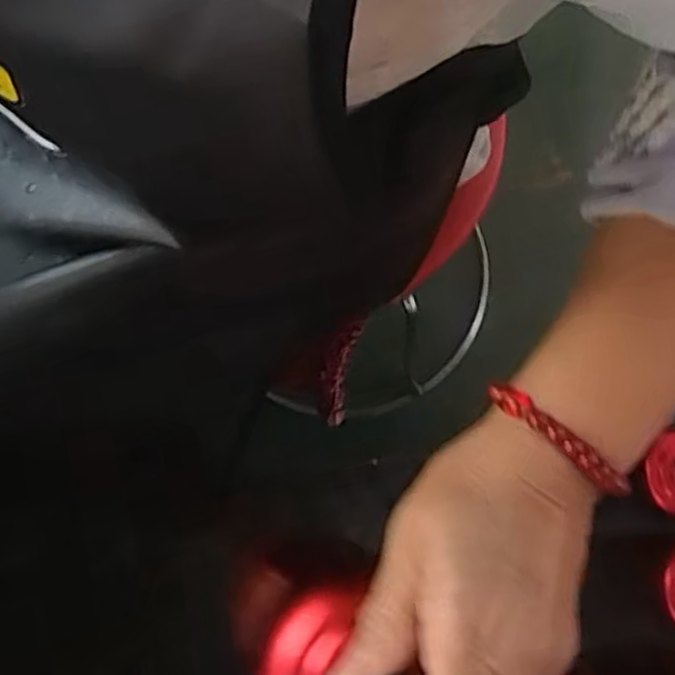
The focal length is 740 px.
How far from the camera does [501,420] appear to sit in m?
0.283

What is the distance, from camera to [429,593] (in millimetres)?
254

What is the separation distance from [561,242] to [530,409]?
0.727m

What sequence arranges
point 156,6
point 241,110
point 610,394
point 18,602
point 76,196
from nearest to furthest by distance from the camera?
point 156,6
point 241,110
point 610,394
point 76,196
point 18,602

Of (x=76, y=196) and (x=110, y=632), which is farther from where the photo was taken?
(x=110, y=632)

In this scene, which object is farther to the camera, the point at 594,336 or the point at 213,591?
the point at 213,591

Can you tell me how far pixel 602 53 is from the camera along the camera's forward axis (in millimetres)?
898

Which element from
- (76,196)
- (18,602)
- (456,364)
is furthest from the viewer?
(456,364)

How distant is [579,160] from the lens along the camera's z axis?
94.0 centimetres

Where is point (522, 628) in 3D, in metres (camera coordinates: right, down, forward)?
(0.061, 0.096, 0.246)

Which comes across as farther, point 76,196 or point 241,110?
point 76,196

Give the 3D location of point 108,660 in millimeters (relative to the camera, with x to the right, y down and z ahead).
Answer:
(-243, 344, 819)

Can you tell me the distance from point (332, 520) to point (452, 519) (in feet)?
1.988

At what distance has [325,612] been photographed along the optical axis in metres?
0.293

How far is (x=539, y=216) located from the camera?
0.963m

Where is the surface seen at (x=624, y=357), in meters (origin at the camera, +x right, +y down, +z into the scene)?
(0.104, 0.007, 0.266)

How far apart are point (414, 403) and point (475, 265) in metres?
0.202

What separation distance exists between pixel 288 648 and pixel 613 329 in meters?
0.172

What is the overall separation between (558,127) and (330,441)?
1.630 ft

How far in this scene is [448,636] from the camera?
0.245 meters

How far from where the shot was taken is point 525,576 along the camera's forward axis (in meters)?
0.254

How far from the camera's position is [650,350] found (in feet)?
0.871
